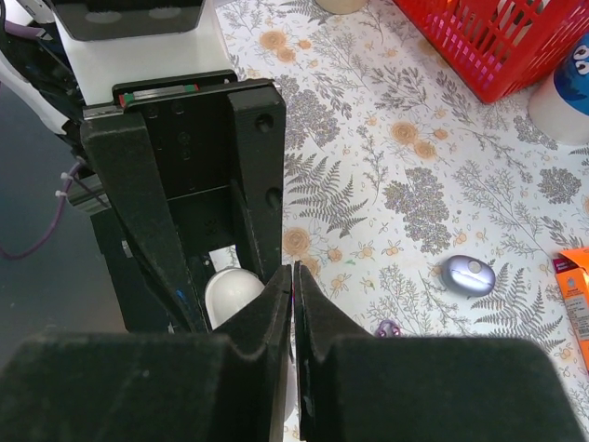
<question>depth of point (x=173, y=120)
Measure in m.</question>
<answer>approximately 0.144 m</answer>
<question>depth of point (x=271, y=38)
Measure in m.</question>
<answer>approximately 0.632 m</answer>
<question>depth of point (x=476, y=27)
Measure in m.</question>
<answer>approximately 0.505 m</answer>
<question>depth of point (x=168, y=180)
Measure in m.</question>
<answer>approximately 0.163 m</answer>
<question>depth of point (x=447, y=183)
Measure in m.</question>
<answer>approximately 0.524 m</answer>
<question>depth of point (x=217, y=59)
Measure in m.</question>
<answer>approximately 0.148 m</answer>
